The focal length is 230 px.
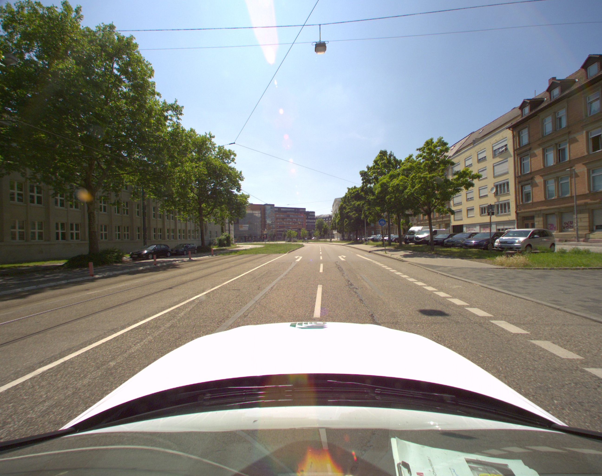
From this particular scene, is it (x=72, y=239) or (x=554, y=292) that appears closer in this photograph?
(x=554, y=292)

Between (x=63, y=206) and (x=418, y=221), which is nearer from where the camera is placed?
(x=63, y=206)

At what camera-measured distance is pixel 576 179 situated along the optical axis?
22.2m

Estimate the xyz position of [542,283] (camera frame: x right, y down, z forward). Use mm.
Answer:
(7069, 1375, 6708)

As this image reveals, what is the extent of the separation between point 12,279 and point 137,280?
29.3ft

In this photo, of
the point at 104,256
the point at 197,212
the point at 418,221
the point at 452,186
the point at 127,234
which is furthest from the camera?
the point at 418,221

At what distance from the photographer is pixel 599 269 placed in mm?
8422

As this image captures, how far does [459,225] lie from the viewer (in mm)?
40267

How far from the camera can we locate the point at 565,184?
23466 mm

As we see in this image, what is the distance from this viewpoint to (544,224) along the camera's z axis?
2551 centimetres

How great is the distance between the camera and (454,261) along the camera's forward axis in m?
11.9

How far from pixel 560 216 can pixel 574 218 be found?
1.29 m

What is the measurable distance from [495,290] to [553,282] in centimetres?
221

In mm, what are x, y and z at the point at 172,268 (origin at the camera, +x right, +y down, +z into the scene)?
(-7788, 1810, 13181)

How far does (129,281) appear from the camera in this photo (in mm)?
8746

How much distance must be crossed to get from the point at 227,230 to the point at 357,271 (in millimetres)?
53280

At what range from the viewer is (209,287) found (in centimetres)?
713

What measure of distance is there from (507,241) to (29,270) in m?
30.6

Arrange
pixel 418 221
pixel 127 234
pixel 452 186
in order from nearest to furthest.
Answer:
1. pixel 452 186
2. pixel 127 234
3. pixel 418 221

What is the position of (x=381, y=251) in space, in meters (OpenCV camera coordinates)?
(7.49, 1.40, 22.06)

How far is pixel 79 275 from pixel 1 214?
17114mm

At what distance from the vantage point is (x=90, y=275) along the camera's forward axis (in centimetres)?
1162

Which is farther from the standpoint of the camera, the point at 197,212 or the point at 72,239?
the point at 197,212
